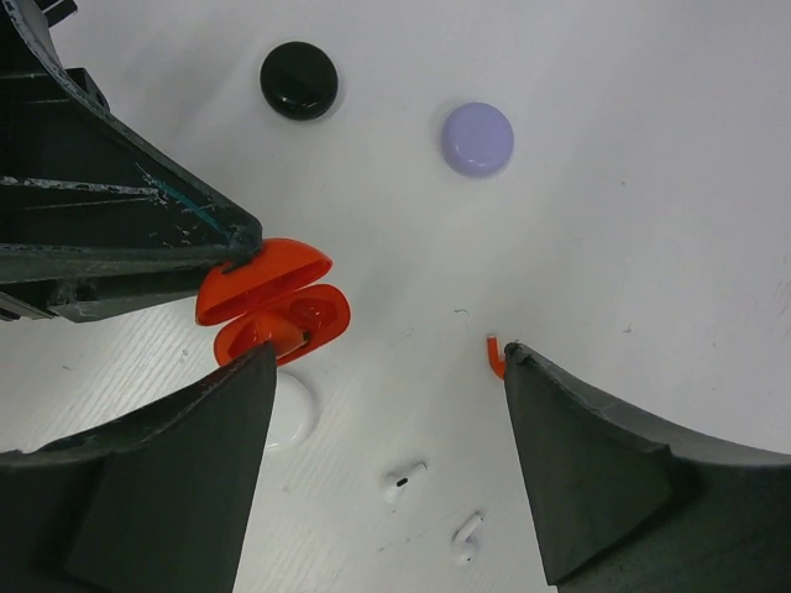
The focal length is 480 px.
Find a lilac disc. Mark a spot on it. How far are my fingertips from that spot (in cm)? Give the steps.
Where the fingertips would meet: at (389, 352), depth ~ 14.9 cm
Lilac disc: at (476, 132), depth ~ 31.6 cm
Ahead = object depth - fingertip depth = 31.6 - 14.9 = 16.7 cm
Right of the fingertips ~ 5.5 cm
Down from the fingertips ~ -12.6 cm
Distance = sqrt(ahead**2 + right**2 + down**2) = sqrt(16.7**2 + 5.5**2 + (-12.6)**2) = 21.6 cm
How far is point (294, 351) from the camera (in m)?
0.17
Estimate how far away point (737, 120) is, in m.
0.37
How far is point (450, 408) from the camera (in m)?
0.32
